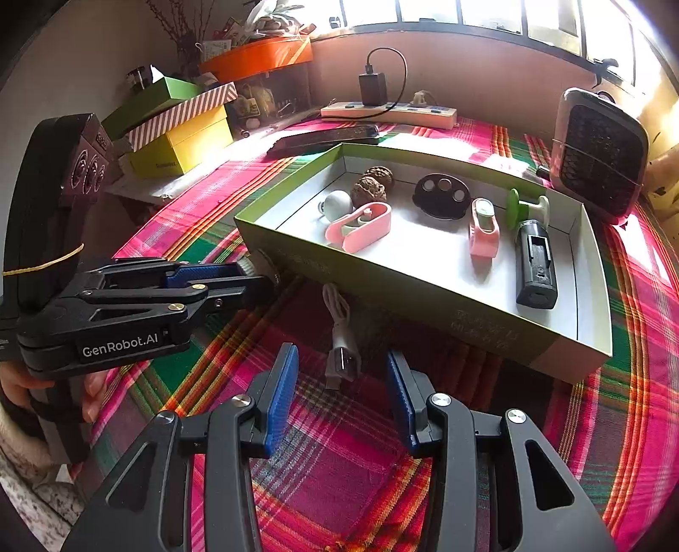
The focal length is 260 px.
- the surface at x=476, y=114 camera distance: 40.5 cm.
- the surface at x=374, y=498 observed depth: 8.4 cm.
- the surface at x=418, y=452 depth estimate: 6.3 cm.
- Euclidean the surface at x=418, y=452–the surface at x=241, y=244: 19.9 cm.
